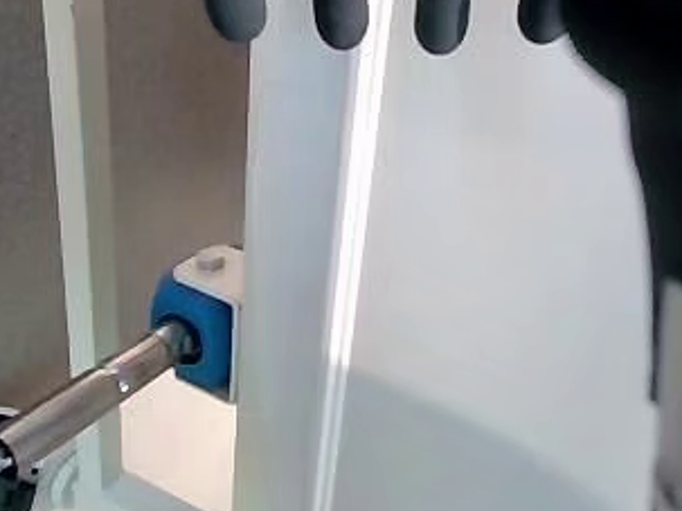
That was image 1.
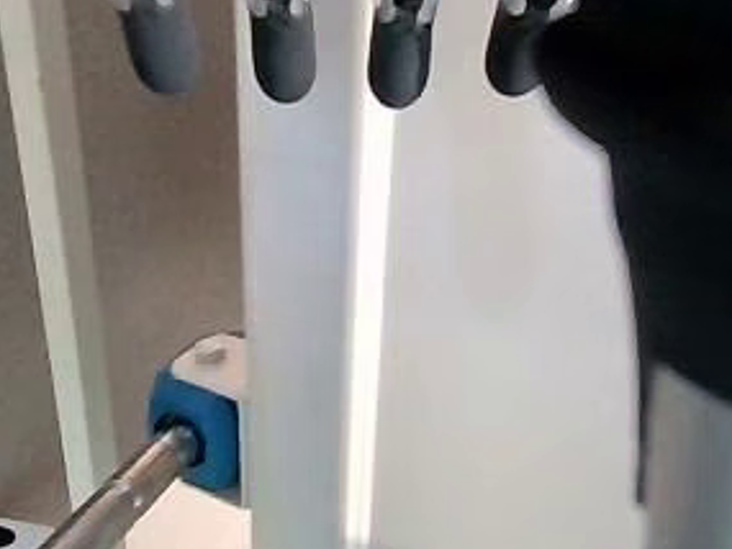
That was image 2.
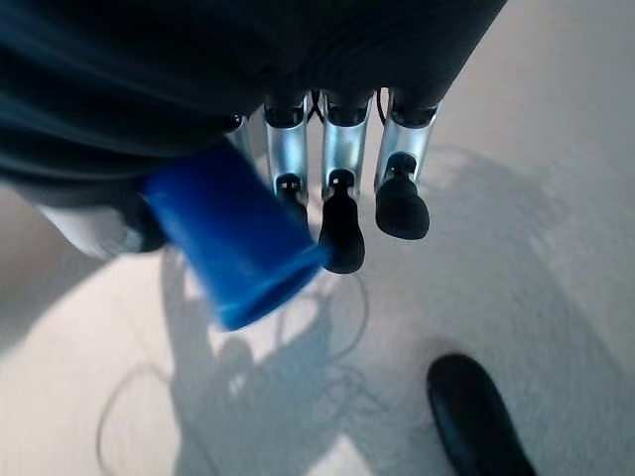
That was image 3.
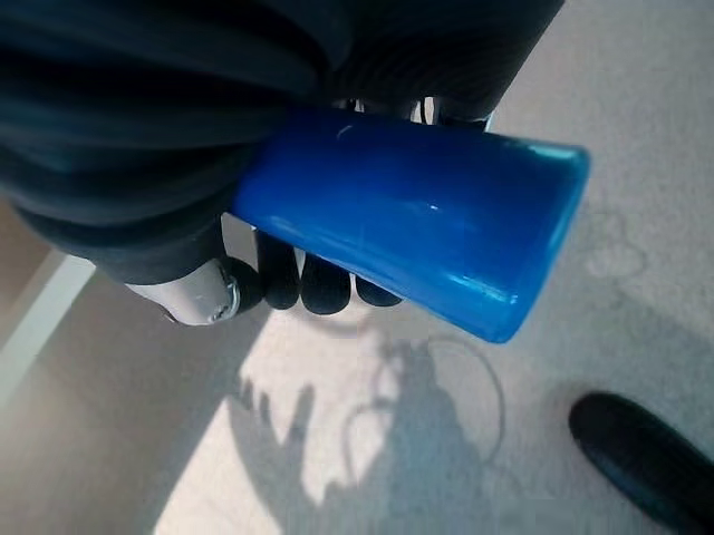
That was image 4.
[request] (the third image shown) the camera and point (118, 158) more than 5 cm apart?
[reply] yep
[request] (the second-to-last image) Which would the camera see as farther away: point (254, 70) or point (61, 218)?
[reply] point (61, 218)
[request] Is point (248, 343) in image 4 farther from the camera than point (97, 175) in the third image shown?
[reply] yep
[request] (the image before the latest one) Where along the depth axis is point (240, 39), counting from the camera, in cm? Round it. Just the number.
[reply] 5
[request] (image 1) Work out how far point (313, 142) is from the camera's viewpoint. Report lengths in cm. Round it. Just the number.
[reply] 25
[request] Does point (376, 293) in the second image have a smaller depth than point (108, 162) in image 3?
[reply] nope
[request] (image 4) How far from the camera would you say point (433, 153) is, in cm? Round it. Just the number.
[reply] 6
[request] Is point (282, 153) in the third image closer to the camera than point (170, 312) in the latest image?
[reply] nope
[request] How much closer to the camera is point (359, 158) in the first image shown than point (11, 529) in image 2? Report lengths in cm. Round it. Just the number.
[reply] 41
